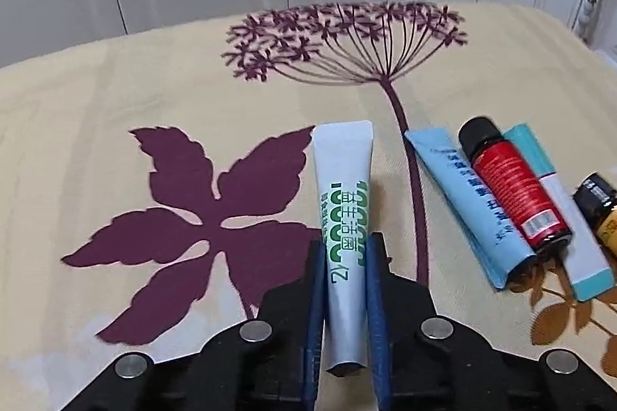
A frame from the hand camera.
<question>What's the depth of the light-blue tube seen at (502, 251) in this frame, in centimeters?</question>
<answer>roughly 13.8 centimeters</answer>
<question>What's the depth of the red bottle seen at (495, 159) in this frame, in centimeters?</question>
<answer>roughly 16.5 centimeters</answer>
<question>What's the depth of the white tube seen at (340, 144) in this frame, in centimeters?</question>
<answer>roughly 15.1 centimeters</answer>
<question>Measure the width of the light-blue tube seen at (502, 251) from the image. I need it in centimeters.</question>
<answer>roughly 1.7 centimeters</answer>
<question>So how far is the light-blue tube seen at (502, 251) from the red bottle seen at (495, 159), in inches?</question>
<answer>roughly 1.7 inches</answer>
